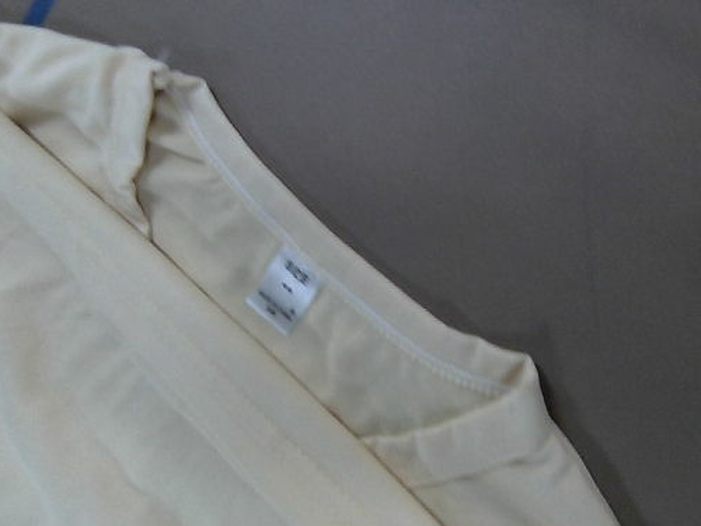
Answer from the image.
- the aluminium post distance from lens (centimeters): no aluminium post in view
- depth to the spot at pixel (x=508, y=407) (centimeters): 21.1
